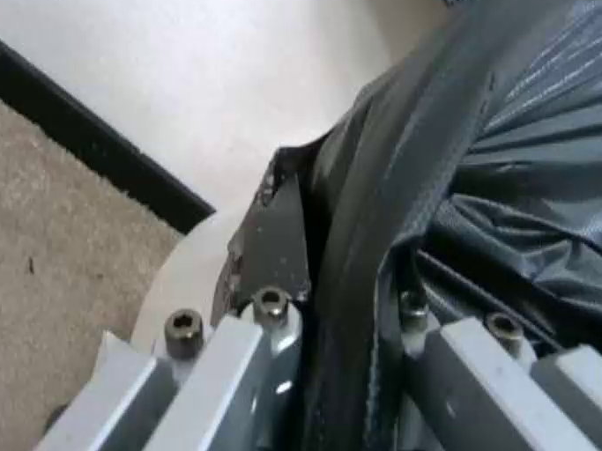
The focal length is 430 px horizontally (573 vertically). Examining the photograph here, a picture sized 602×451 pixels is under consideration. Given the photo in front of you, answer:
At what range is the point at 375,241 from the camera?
104 millimetres

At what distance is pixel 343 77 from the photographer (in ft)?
1.678

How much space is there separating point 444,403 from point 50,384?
0.415m

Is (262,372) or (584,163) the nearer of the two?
(262,372)

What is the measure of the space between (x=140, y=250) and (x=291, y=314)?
0.485m

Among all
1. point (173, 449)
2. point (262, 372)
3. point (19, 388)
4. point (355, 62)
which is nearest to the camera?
point (173, 449)

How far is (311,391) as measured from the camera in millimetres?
103

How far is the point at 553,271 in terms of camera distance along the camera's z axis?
0.150 meters

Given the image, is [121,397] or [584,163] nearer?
[121,397]

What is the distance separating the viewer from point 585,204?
15.7cm

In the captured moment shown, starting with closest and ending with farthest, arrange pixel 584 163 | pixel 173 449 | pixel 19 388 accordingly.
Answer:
pixel 173 449 < pixel 584 163 < pixel 19 388

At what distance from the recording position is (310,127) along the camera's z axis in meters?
0.543

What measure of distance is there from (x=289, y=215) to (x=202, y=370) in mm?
57

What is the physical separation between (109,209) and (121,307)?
0.342 feet

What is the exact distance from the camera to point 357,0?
0.464 meters

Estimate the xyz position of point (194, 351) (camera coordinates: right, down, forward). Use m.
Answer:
(-0.024, 0.021, 0.095)

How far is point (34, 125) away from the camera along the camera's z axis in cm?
49.9

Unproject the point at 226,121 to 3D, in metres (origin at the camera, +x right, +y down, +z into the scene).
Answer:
(-0.093, -0.098, 0.532)

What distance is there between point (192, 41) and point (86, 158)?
18.2cm

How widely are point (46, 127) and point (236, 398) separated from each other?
1.745 ft

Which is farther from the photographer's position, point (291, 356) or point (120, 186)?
point (120, 186)

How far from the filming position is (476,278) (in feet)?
0.499

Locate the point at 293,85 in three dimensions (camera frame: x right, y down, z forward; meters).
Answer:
(-0.010, -0.126, 0.514)
